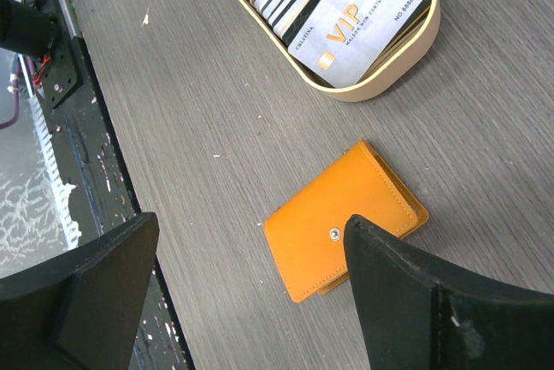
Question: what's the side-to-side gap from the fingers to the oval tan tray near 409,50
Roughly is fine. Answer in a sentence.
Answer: The TCP must translate sideways to align with the oval tan tray, by 10 cm right.

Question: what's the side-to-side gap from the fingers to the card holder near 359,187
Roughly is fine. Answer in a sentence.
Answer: The TCP must translate sideways to align with the card holder near 359,187, by 7 cm right.

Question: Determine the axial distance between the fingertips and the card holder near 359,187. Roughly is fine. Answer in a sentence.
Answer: Only counting the approach direction, the card holder near 359,187 is forward of the fingertip plane by 7 cm.

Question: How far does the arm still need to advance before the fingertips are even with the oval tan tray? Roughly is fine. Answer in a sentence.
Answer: Looking down the gripper's axis, the fingertips are behind the oval tan tray by 13 cm.

